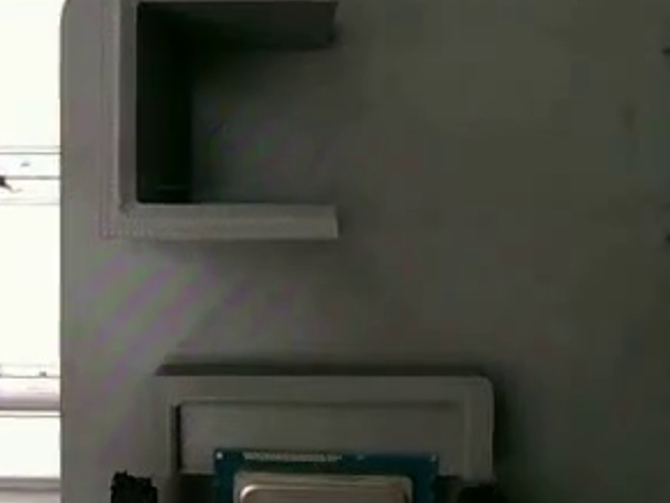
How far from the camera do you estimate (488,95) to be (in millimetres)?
166

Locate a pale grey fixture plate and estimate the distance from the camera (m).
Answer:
(555, 324), 0.169 m

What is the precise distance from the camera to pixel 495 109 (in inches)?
6.56

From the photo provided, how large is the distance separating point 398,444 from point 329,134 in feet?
0.18

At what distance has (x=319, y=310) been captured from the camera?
166mm

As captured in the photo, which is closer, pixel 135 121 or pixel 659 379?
pixel 135 121

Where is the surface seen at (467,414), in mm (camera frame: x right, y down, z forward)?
(22, 27, 156)

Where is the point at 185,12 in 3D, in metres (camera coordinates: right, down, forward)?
(-0.022, -0.035, 0.132)

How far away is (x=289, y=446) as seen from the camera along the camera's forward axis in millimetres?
158

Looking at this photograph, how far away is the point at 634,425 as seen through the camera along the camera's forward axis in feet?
0.56

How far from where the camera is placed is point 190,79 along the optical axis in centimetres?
16.2

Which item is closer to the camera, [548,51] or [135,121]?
[135,121]

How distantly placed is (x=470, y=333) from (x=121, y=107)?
77mm

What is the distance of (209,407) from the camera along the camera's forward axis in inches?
6.14

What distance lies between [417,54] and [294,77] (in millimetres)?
22

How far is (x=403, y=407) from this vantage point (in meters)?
0.16

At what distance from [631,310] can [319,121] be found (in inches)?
2.59
